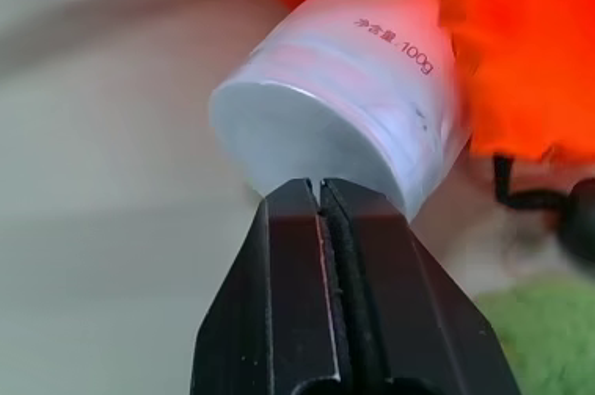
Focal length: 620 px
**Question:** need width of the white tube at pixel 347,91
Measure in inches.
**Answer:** Maybe 1.8 inches.

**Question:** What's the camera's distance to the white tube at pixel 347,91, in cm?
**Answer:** 10.2 centimetres or so.

